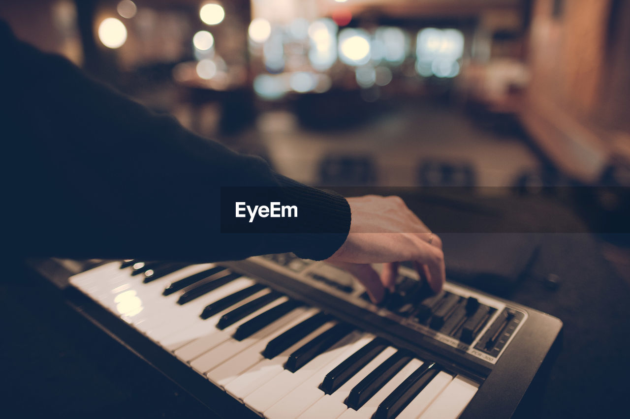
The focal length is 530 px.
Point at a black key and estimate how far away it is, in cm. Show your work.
Pixel: (294, 335)
Edges: (263, 355), (328, 314)
Size in the image = √((328 - 263)² + (355 - 314)²) = 77 px
True size ≈ 7.1 cm
Distance from the camera = focal length · true size / size in the image = 530 · 7.1 / 77 = 48.9 cm
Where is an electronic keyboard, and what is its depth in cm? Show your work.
Pixel: (323, 340)
Edges: (77, 306), (542, 367)
Size in the image = √((542 - 77)² + (367 - 306)²) = 469 px
True size ≈ 42.4 cm
Distance from the camera = focal length · true size / size in the image = 530 · 42.4 / 469 = 47.9 cm
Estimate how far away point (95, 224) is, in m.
0.396
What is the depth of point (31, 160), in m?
0.385
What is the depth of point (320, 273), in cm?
57.6
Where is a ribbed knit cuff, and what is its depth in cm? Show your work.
Pixel: (319, 217)
Edges: (287, 177), (332, 254)
Size in the image = √((332 - 287)² + (254 - 177)²) = 89 px
True size ≈ 7.4 cm
Distance from the camera = focal length · true size / size in the image = 530 · 7.4 / 89 = 44.1 cm
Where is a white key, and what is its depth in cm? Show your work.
Pixel: (184, 313)
Edges: (139, 329), (251, 281)
Size in the image = √((251 - 139)² + (329 - 281)²) = 122 px
True size ≈ 12.1 cm
Distance from the camera = focal length · true size / size in the image = 530 · 12.1 / 122 = 52.6 cm
